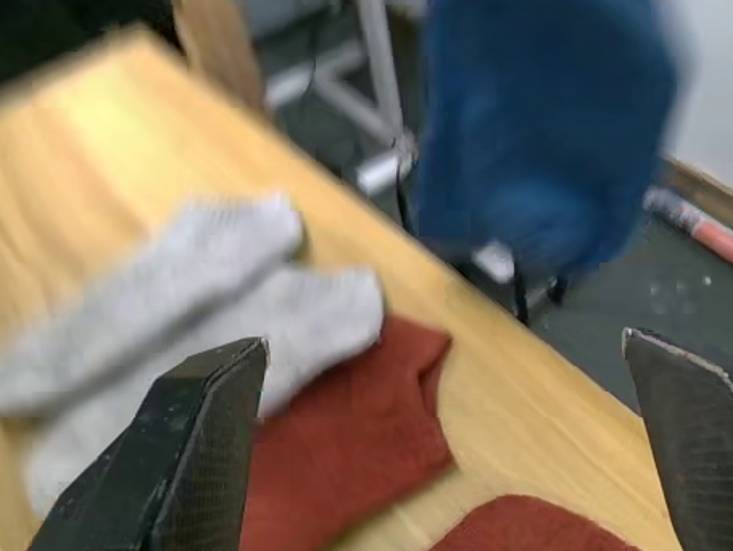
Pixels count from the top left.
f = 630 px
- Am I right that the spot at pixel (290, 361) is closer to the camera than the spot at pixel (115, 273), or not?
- Yes.
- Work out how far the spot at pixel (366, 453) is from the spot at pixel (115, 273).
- 195 mm.
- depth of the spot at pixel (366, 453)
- 264 mm.
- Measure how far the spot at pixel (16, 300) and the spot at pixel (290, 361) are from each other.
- 199 mm.
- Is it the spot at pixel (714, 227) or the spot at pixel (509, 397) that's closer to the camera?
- The spot at pixel (509, 397).
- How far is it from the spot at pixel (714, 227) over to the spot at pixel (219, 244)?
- 1038 mm.
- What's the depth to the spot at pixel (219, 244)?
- 365 mm.
